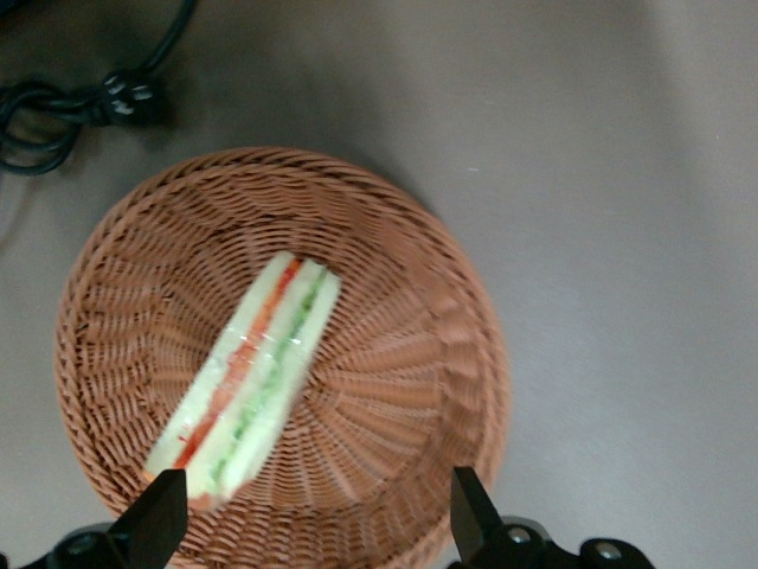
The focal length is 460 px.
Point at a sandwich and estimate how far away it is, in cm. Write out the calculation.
Pixel: (256, 372)
Edge pixels: (209, 357), (292, 407)
Size in the image = √((292 - 209)² + (407 - 357)²) = 97 px
Physical size ≈ 5.8 cm
Depth = focal length · physical size / size in the image = 460 · 5.8 / 97 = 27.5 cm
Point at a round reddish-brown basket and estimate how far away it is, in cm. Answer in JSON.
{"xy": [463, 345], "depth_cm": 29.4}
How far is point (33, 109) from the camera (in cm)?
32.5
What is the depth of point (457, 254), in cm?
27.0
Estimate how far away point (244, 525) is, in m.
0.33
